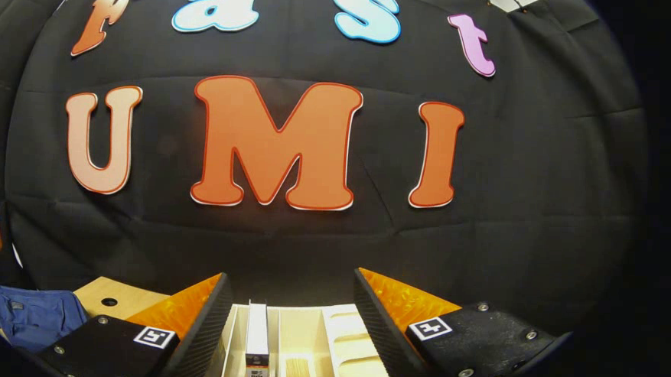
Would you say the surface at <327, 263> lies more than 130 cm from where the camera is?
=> No
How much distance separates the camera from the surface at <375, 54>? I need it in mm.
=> 497
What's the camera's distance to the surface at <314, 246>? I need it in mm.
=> 560
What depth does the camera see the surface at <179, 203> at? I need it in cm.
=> 45.5
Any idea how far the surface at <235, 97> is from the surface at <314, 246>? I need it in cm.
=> 41.4
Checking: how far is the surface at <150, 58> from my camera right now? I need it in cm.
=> 36.6
